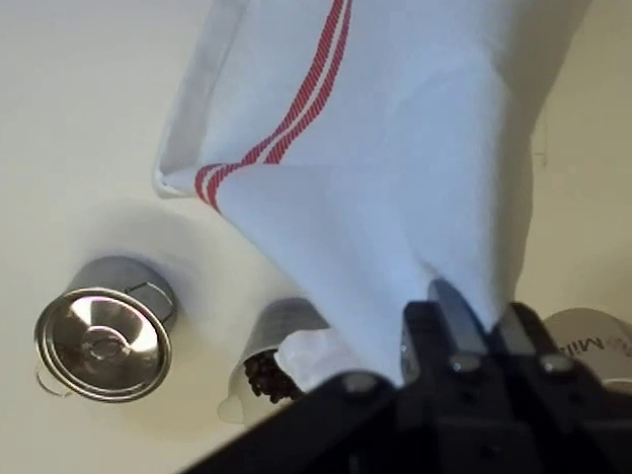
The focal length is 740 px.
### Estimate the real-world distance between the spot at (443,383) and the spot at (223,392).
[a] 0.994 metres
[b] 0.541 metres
[b]

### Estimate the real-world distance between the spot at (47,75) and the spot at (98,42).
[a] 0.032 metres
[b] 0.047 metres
[b]

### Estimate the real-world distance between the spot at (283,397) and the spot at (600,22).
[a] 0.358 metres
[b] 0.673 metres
[a]

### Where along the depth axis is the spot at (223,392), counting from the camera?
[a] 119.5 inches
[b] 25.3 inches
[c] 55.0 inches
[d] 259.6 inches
[b]

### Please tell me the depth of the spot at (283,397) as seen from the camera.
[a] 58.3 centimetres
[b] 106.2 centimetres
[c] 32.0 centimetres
[a]

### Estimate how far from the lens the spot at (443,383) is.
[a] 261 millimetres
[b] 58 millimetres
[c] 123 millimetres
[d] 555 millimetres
[c]

